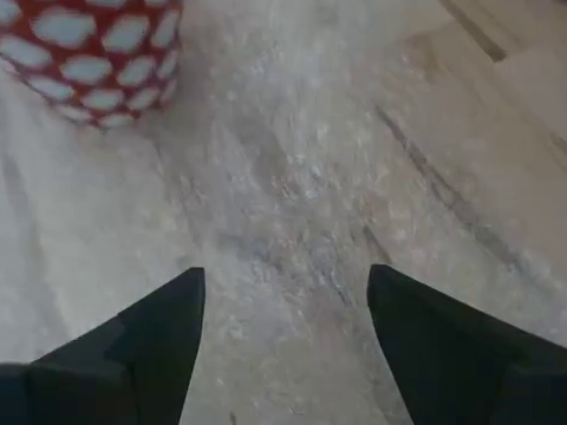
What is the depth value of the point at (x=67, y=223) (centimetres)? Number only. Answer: 14.0
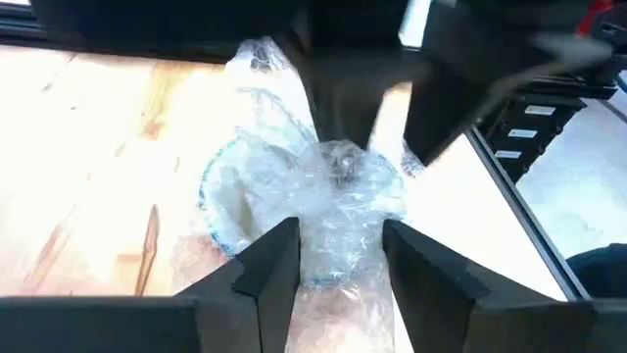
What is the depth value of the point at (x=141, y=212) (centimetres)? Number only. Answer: 21.8
